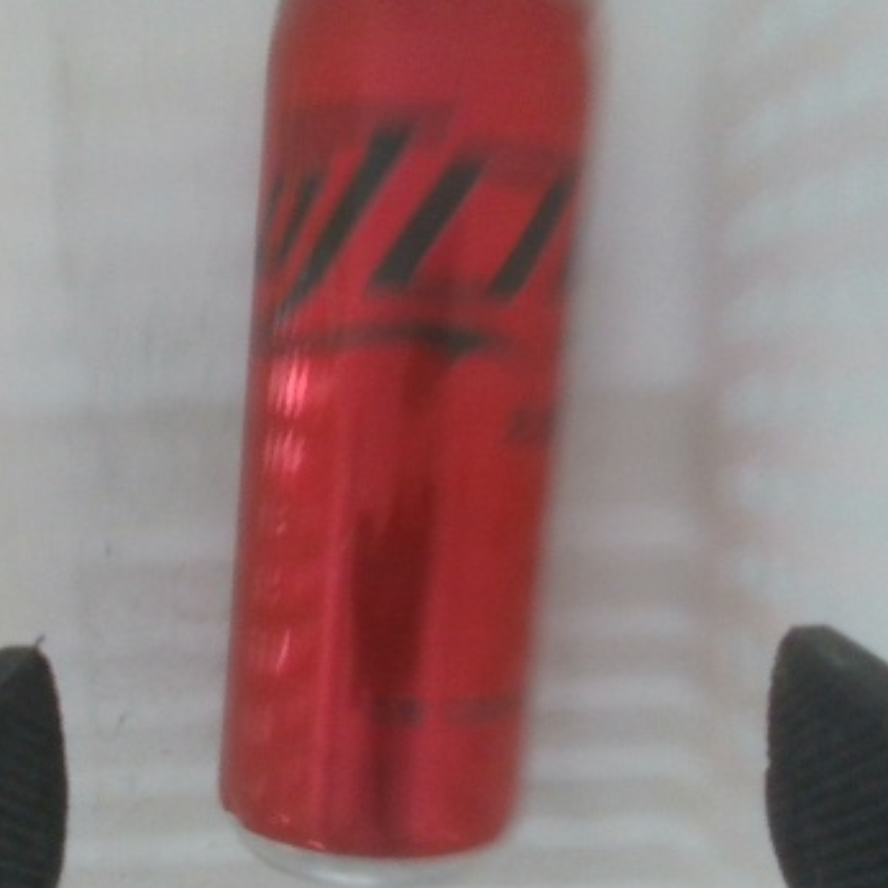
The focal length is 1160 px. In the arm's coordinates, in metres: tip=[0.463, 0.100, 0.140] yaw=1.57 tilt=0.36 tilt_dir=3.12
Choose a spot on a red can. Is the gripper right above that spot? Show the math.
Red can: pixel (400, 456)
Going straight down, the gripper lands at: (406, 607)
Error right in the picture ≈ 0.000 m
Error up in the picture ≈ 0.024 m
Picture right, in the arm's axes = (cos(yaw), sin(yaw)) = (cos(1.57), sin(1.57)) = (0.001, 1.000)
Picture up, in the arm's axes = (-sin(yaw), cos(yaw)) = (-1.000, 0.001)
Move = error right × picture right + error up × picture up = 0.000 × (0.001, 1.000) + 0.024 × (-1.000, 0.001) = (-0.024, 0.000) m
Target = tip + move = (0.463, 0.100) + (-0.024, 0.000) = (0.439, 0.100) m
Length of the move = √((-0.024)² + 0.000²) = 0.024 m
Lined up (within 0.02 m)? 0.024 ≥ 0.02, so no
